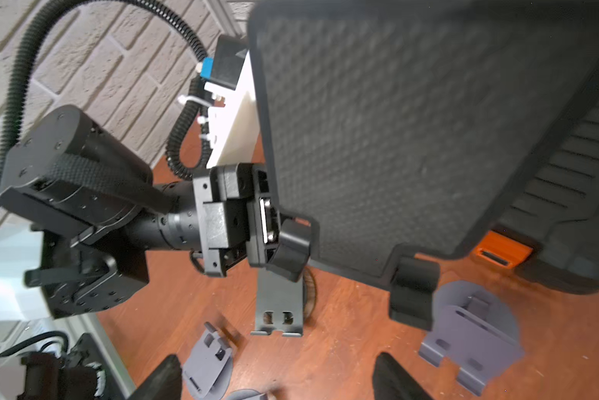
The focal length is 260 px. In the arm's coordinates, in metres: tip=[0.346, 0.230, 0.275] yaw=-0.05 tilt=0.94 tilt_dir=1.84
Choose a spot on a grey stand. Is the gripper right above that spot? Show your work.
Grey stand: pixel (474, 334)
Going straight down, the gripper lands at: (365, 353)
Error right in the image ≈ 0.102 m
Error up in the image ≈ 0.017 m
Image right, in the arm's axes = (cos(yaw), sin(yaw)) = (cos(-0.05), sin(-0.05)) = (0.999, -0.050)
Image up, in the arm's axes = (-sin(yaw), cos(yaw)) = (0.050, 0.999)
Move = error right × image right + error up × image up = 0.102 × (0.999, -0.050) + 0.017 × (0.050, 0.999) = (0.103, 0.012) m
Goal = tip + move = (0.346, 0.230) + (0.103, 0.012) = (0.449, 0.242) m
Length of the move = √(0.103² + 0.012²) = 0.104 m
Lined up (within 0.02 m)? 0.104 ≥ 0.02, so no
